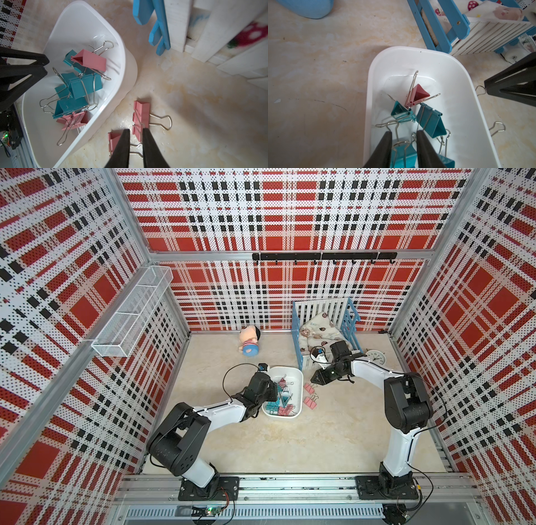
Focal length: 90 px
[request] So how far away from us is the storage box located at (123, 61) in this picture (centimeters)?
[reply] 10.2
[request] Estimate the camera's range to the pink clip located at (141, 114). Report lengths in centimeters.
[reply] 13.6
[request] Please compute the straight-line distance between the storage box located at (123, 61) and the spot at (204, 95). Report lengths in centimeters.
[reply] 11.4
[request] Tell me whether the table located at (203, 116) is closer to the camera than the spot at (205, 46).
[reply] no
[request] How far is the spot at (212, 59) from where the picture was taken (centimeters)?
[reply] 11.5
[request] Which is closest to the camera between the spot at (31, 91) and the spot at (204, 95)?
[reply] spot at (204, 95)
